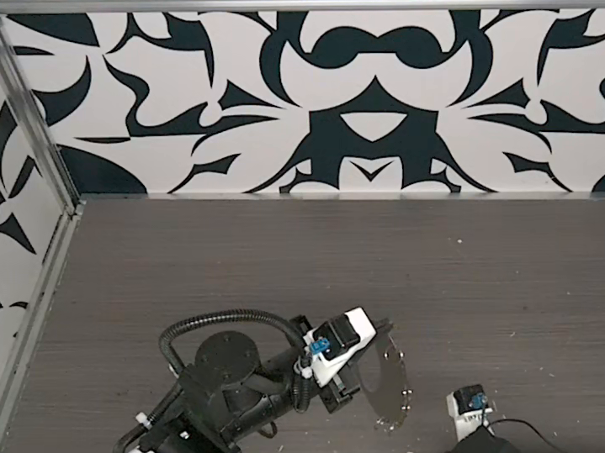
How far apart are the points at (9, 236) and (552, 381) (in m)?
0.924
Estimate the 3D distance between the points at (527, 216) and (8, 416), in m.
0.965
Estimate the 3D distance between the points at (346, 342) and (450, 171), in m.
0.755
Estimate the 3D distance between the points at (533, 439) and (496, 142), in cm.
61.9
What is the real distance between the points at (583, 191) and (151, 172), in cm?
86.5
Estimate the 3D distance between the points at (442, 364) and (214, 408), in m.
0.532
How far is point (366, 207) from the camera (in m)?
1.261
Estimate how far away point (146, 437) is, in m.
0.584
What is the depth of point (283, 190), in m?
1.278
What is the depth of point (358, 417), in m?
0.951
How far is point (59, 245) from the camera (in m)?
1.231
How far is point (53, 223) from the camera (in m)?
1.266
